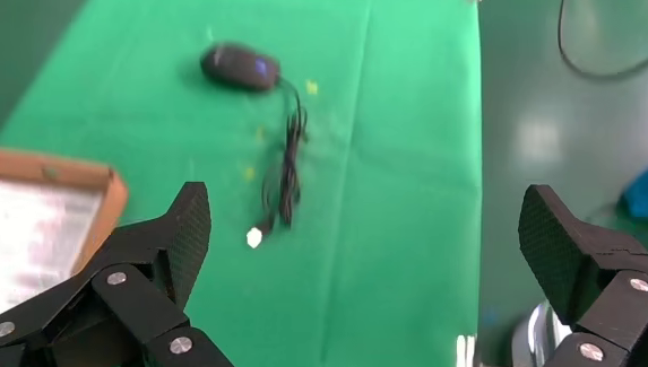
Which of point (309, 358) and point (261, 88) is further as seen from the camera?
point (261, 88)

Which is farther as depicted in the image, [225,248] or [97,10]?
[97,10]

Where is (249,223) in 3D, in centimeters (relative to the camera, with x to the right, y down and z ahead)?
(-7.9, 4.2, 53.0)

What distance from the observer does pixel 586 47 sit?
0.722 m

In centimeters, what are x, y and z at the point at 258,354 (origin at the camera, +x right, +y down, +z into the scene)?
(-6.0, 15.7, 46.0)

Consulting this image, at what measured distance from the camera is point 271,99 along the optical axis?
24.54 inches

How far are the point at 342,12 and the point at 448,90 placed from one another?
20.7 cm

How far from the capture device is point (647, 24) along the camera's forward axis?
755mm

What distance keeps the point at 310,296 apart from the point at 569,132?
15.87 inches

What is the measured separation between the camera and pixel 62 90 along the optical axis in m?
0.632

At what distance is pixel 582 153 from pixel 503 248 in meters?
0.188

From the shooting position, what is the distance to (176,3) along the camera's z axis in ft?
2.381

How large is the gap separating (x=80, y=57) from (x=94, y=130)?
0.450ft

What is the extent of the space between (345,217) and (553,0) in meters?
0.549

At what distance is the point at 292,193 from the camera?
0.547 metres

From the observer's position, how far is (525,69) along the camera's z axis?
69.3 cm

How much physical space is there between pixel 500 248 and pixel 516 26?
0.392 meters

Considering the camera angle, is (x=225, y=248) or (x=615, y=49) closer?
(x=225, y=248)

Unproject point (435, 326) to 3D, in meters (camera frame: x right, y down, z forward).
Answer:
(0.107, 0.137, 0.472)

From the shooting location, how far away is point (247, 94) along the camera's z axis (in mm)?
629

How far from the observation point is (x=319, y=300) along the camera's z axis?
0.485m
